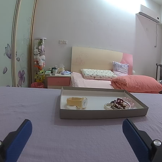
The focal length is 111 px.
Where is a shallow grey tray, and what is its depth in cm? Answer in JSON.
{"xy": [103, 113], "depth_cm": 33.1}
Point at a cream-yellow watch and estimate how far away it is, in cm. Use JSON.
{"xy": [77, 102], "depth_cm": 37.6}
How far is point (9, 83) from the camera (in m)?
1.323
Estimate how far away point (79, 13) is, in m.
1.975
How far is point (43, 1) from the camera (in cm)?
177.3
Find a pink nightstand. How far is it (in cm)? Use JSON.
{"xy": [58, 80], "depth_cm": 205.0}
